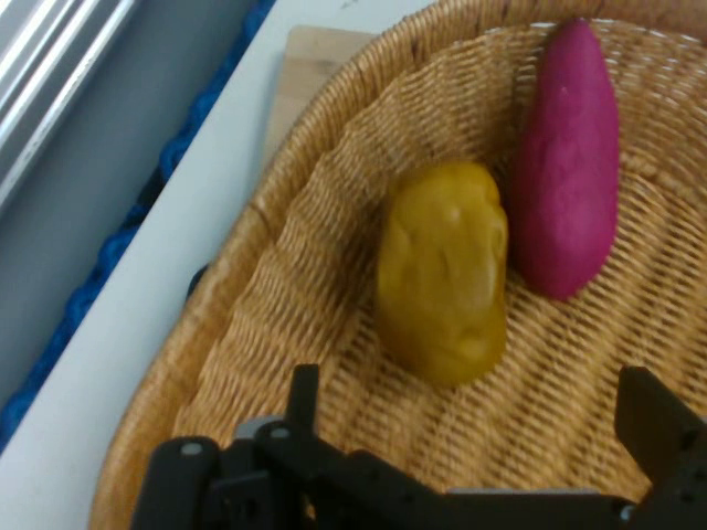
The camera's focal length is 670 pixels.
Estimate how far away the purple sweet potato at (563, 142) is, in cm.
28.2
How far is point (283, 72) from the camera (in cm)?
35.3
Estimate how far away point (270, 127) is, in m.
0.345
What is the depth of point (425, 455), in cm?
28.8
